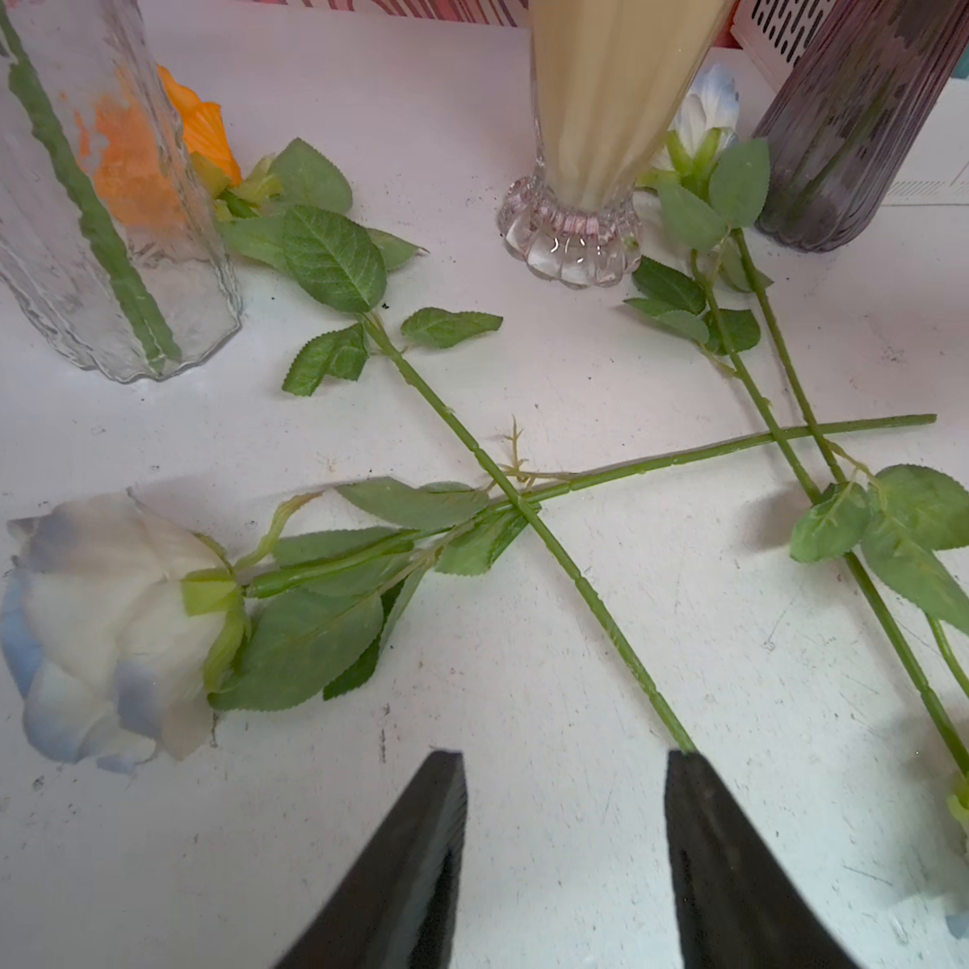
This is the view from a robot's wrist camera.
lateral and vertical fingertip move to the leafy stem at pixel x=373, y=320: Left by 9.3 cm; up by 3.1 cm
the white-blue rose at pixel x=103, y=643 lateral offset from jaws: Left by 11.9 cm
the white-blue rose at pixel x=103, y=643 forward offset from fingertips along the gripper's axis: 4.5 cm
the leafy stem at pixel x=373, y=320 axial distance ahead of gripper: 21.2 cm
